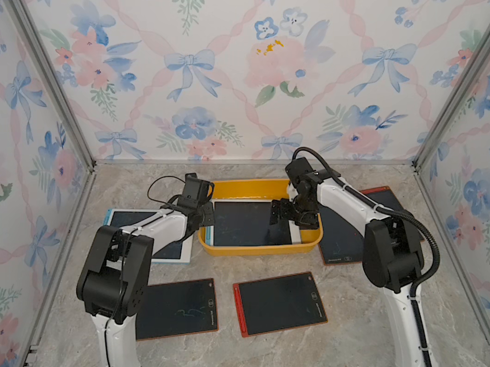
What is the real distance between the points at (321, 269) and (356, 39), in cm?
63.5
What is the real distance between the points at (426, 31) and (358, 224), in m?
0.614
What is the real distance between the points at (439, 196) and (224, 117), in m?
0.774
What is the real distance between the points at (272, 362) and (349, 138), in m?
0.768
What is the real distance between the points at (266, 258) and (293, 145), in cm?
44.0
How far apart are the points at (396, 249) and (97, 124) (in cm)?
96.5
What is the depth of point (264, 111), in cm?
110.4
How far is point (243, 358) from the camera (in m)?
0.822
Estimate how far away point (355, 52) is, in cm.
95.5
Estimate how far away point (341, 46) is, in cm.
94.3
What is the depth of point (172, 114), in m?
1.109
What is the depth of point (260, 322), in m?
0.872
